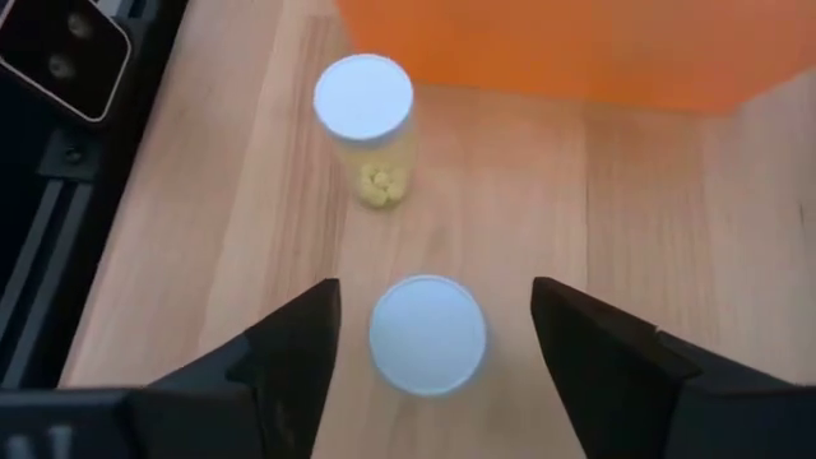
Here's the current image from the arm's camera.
[request] State the distance between the gripper fingertips and the white-capped bottle at (429, 334). In centimetres, please.
[reply] 2.0 cm away.
